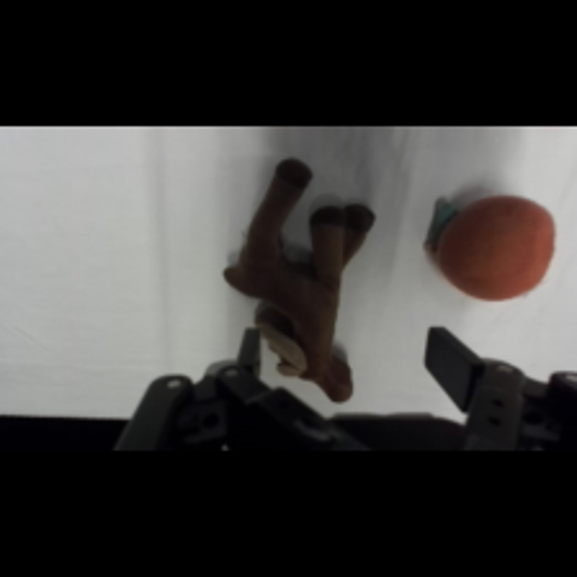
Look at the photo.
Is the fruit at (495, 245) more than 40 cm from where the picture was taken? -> no
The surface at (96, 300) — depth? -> around 33.9 cm
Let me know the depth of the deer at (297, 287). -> around 28.6 cm
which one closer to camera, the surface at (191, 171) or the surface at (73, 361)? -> the surface at (191, 171)
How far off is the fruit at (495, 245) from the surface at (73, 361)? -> around 44.9 cm
